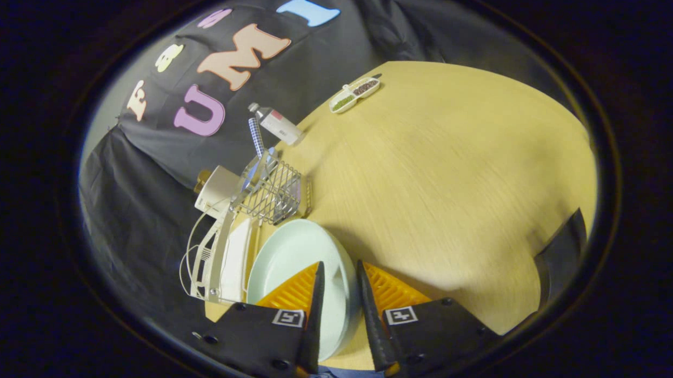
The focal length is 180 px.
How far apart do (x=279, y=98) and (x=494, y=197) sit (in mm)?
839

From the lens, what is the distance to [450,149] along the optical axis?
0.146 meters

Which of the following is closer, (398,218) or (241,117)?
(398,218)

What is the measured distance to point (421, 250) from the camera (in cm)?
11.0

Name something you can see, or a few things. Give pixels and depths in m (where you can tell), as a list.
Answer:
- white dish rack [219,259]: 0.233 m
- bottle [276,123]: 0.436 m
- small two-part dish [355,95]: 0.380 m
- checked-handled spoon [257,136]: 0.243 m
- wooden table [452,183]: 0.126 m
- wire basket [273,190]

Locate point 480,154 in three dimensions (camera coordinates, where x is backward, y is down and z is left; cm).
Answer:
(-11.9, -3.8, -13.1)

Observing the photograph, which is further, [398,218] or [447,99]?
[447,99]

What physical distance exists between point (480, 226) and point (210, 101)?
1.016m

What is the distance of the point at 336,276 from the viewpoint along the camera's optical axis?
0.141m

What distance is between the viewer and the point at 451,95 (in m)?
0.189

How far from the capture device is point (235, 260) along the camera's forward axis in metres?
0.319

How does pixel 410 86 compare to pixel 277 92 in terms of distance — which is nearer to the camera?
pixel 410 86

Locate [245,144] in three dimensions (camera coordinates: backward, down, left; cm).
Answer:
(-80.9, -26.6, 47.6)

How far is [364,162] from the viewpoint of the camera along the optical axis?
22.6cm

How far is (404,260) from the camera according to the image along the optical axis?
11.4 centimetres

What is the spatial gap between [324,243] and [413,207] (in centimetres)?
9.7

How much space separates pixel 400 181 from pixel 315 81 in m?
0.711

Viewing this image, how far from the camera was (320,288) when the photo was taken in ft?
0.319
